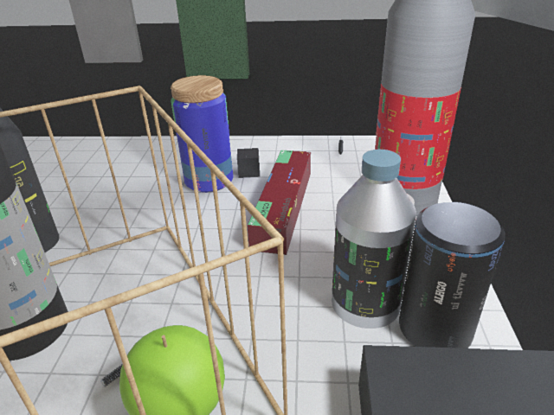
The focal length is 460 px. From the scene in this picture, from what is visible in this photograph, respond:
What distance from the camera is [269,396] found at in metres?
0.36

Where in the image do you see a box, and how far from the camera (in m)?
(281, 198), 0.548 m

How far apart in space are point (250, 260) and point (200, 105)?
0.20 m

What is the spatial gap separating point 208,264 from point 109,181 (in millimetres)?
491

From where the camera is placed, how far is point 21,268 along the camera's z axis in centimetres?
37.3

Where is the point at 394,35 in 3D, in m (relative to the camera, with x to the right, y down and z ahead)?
(0.123, -0.181, 0.478)

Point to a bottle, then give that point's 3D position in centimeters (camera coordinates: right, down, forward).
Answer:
[372,244], at (7.8, 3.0, 37.1)

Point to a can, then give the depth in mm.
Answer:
(449, 274), 345 mm

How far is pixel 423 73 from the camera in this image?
0.47 meters

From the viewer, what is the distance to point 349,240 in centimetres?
38.1

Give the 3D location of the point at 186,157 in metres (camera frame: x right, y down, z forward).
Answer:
(-0.120, -0.066, 0.607)

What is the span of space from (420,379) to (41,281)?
0.32 meters

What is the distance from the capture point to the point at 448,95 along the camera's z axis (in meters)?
0.49

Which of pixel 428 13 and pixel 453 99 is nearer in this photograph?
pixel 428 13

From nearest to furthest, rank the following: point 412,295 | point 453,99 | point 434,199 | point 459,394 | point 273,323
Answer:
point 459,394, point 412,295, point 273,323, point 453,99, point 434,199

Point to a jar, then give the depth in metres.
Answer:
(203,128), 0.577 metres

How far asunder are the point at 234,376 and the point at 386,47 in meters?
0.37

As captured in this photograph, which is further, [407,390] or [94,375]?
[94,375]

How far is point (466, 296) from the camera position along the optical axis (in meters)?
0.35

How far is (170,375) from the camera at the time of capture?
312mm

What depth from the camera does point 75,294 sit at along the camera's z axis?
475mm
